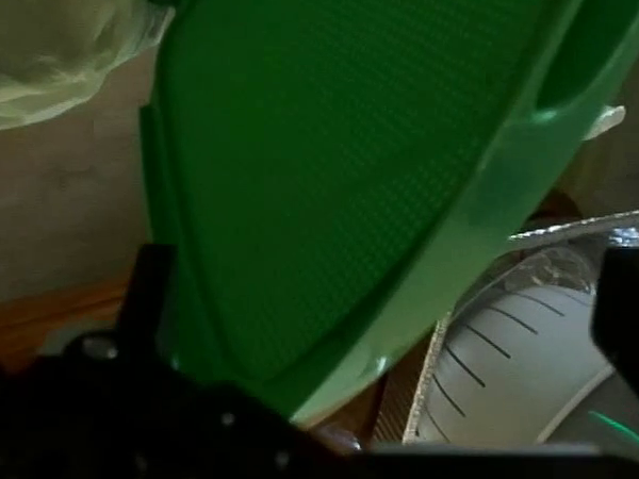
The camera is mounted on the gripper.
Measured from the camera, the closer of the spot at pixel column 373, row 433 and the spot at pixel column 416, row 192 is the spot at pixel column 416, row 192.
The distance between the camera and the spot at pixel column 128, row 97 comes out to 58.2 cm.
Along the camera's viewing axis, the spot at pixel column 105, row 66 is 29.9 cm out.
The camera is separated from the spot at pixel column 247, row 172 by 24.4 cm.
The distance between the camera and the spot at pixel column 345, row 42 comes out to 21.9 cm.
